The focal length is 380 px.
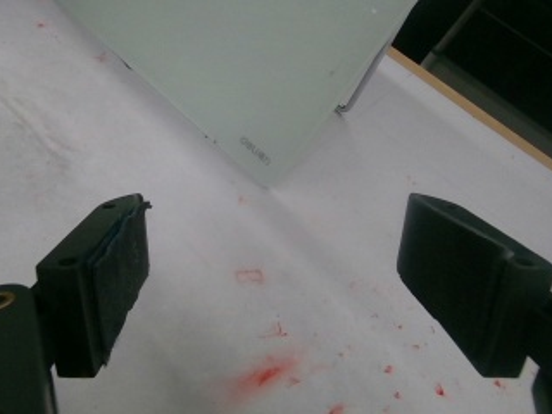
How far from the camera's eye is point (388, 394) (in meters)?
0.169

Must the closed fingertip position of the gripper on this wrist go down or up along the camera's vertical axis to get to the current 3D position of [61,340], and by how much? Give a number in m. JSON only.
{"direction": "down", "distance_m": 0.018}

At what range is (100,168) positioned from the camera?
0.583 feet

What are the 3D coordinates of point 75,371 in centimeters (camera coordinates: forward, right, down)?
(6.6, -3.7, 3.0)

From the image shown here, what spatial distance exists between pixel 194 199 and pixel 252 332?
73 mm

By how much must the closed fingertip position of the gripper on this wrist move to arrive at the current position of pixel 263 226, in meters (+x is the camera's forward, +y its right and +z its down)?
(0.086, -0.006, 0.004)

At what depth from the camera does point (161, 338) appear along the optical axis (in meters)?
0.141

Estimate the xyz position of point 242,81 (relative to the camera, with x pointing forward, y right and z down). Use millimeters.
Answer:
(208, -19, -70)

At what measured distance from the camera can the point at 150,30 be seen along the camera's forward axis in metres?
0.223

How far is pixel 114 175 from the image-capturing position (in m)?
0.179

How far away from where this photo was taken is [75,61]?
217 millimetres

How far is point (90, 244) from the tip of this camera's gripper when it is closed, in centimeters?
5.6

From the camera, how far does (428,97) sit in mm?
400

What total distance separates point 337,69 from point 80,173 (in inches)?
5.28

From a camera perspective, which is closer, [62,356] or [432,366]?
[62,356]

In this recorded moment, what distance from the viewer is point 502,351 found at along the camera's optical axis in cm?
7.7

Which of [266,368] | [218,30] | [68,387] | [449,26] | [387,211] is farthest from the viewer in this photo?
[449,26]

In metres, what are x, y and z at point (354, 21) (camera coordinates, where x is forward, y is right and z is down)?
(0.178, 0.036, -0.087)

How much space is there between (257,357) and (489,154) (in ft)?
1.052

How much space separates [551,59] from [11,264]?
1.742 meters

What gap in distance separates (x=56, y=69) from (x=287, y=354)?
199 mm

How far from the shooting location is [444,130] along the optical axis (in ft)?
1.199

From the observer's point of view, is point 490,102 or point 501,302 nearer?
point 501,302

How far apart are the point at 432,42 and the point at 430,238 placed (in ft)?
5.565

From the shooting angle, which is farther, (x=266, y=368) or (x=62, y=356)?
(x=266, y=368)

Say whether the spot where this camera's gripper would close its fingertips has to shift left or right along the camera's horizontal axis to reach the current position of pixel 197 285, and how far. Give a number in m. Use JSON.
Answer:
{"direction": "left", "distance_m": 0.034}

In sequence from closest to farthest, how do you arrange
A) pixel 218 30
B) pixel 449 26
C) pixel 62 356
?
pixel 62 356 → pixel 218 30 → pixel 449 26
